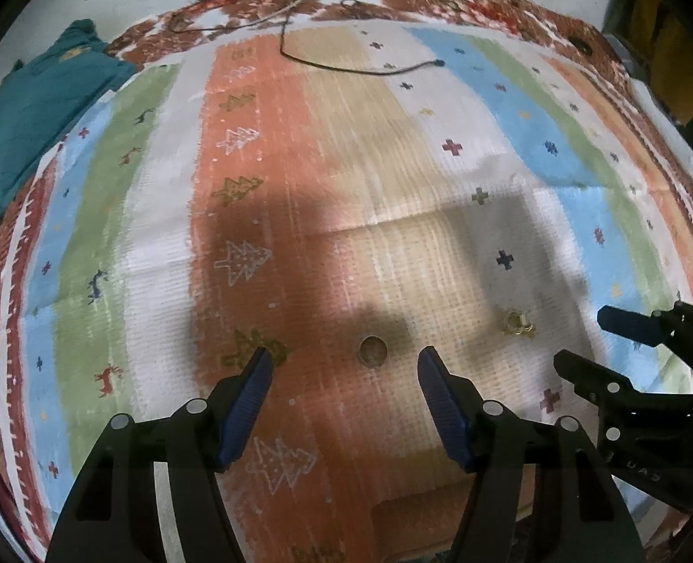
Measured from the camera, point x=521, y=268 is 18.8 centimeters away.
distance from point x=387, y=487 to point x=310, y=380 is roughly 8.4 centimeters
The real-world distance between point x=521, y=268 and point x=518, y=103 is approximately 25.2 centimeters.
